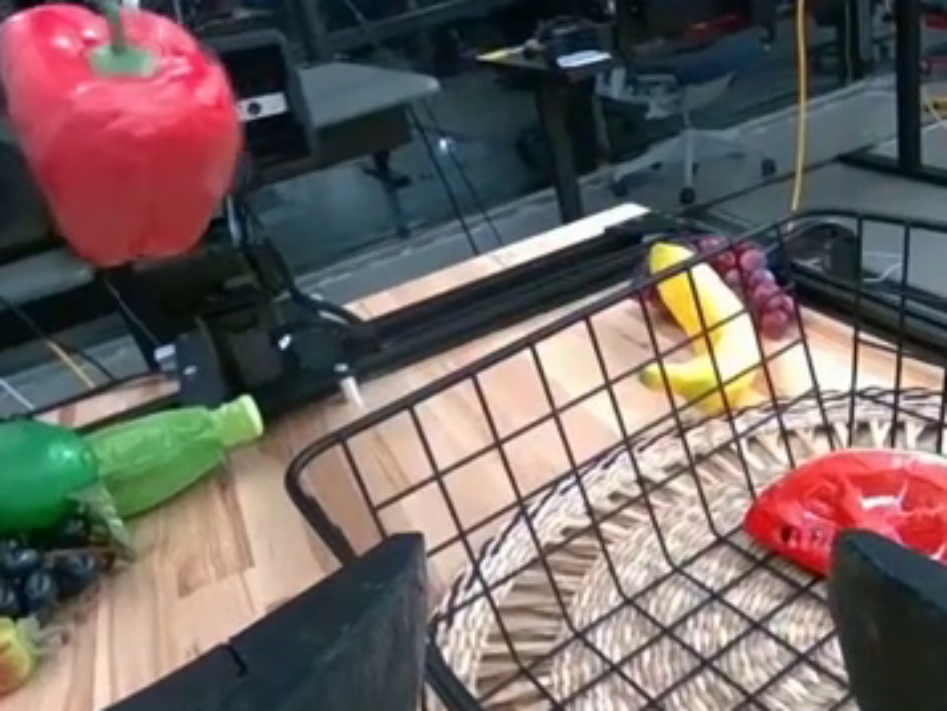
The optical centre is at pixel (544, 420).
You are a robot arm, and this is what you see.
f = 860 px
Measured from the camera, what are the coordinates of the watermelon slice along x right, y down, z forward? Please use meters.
[0.146, 0.033, 0.363]

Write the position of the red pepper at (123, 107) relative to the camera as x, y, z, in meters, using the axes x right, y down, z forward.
[-0.134, -0.095, 0.262]

